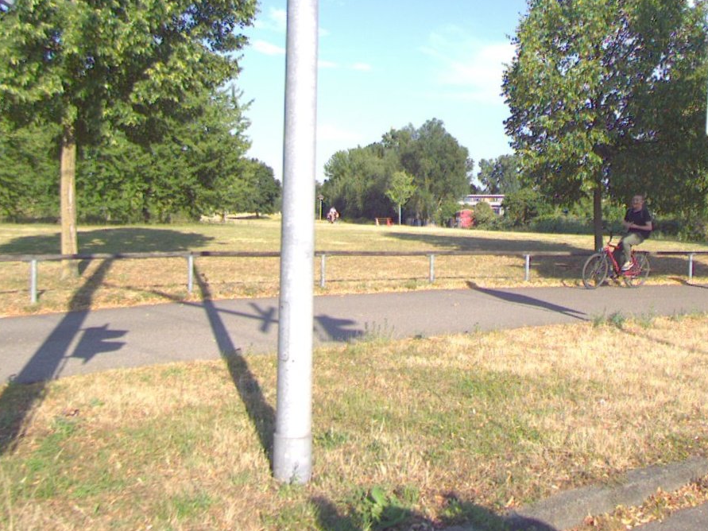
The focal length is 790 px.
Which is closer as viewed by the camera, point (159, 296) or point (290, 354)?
point (290, 354)

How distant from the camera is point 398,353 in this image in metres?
8.05

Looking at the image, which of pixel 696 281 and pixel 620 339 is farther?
pixel 696 281

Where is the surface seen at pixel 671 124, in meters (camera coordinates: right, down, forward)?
(7.12, -3.04, 17.34)

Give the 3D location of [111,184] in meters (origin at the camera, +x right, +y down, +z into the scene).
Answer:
(-11.58, -3.76, 38.04)

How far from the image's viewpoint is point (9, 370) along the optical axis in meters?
7.35

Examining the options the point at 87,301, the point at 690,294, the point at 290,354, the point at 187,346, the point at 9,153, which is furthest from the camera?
the point at 9,153

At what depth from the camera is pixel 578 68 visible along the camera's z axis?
1632 centimetres

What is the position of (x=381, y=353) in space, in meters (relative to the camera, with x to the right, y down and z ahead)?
(0.28, 0.86, 8.04)

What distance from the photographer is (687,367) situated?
767cm

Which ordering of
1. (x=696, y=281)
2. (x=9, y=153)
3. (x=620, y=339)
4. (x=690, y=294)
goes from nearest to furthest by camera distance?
(x=620, y=339) → (x=690, y=294) → (x=696, y=281) → (x=9, y=153)

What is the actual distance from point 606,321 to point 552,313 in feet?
4.91

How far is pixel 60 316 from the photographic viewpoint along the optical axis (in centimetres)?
1052

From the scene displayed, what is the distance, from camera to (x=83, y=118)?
1440 centimetres

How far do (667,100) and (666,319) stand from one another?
7137mm

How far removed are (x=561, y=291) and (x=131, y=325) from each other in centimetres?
808

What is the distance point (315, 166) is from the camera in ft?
14.1

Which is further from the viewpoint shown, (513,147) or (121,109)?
(513,147)

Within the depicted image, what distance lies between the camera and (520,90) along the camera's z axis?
60.8 feet

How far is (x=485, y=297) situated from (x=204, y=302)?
4643mm

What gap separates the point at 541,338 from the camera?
30.5 feet

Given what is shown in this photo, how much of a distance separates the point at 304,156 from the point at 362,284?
9.80 m

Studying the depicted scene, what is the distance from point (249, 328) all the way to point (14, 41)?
548 cm
